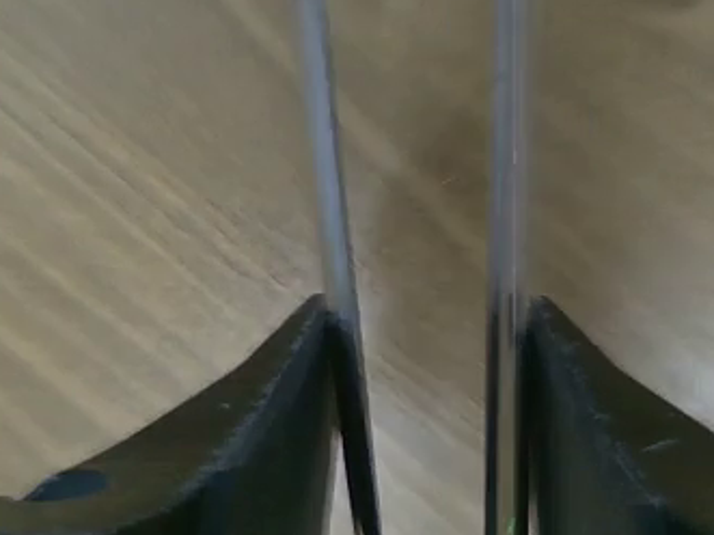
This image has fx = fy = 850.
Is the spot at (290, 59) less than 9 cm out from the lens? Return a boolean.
false
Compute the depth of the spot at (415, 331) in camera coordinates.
15.2 cm
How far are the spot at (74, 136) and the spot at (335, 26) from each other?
5.2 cm
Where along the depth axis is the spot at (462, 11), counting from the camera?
14.2 cm
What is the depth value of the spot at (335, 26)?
14.7 cm
